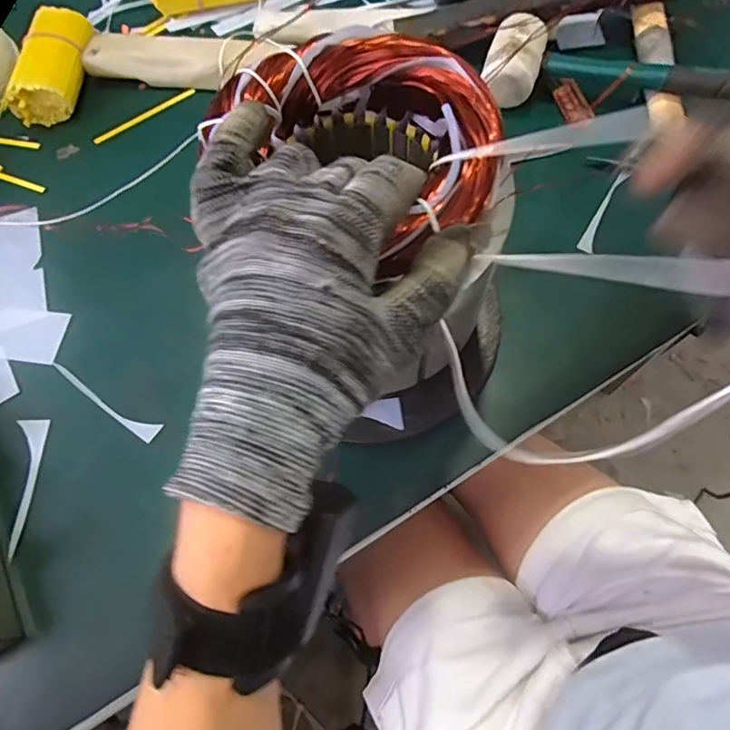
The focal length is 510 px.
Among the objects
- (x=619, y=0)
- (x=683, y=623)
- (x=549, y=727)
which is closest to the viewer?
(x=549, y=727)

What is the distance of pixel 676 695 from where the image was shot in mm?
321

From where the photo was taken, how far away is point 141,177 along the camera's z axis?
44.7 centimetres

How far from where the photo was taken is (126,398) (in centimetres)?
37.9

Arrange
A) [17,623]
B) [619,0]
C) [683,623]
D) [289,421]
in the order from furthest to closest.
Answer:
1. [619,0]
2. [683,623]
3. [17,623]
4. [289,421]

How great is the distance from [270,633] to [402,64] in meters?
0.248

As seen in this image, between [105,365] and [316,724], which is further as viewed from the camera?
[316,724]

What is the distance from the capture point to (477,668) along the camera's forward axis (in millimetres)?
442

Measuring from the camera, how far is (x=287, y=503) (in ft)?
0.556

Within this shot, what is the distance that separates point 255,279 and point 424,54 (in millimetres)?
145

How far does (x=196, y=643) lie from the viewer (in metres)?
0.166

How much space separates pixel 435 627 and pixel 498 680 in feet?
0.214

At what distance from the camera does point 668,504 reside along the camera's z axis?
530 mm

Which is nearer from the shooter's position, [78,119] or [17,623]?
[17,623]

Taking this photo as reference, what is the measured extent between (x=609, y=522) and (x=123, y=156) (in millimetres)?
566

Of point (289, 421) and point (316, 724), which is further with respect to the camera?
point (316, 724)

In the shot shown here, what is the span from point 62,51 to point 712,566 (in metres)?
0.757

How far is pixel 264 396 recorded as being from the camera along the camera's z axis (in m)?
0.169

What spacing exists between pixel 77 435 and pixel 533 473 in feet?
1.500

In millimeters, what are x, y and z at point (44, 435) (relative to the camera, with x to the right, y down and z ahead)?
(-234, 51, 371)

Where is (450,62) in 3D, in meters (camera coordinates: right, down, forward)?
(0.038, -0.137, 0.226)

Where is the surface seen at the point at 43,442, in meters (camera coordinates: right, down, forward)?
(-0.234, 0.056, 0.369)

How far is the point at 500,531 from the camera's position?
0.569 metres
